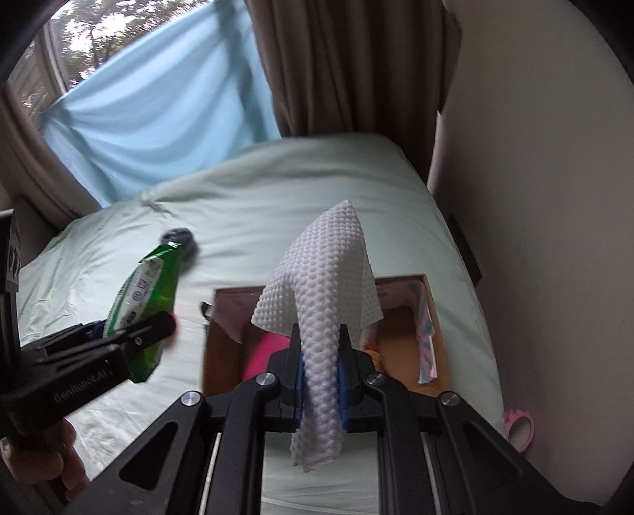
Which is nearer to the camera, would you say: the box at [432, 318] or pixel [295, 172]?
The box at [432, 318]
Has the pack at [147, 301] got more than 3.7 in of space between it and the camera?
Yep
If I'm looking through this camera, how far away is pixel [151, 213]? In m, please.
About 0.648 m
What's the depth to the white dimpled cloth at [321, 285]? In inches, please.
About 4.3 in
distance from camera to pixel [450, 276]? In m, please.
About 0.396 m
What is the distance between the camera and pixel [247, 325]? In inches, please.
About 15.7 in
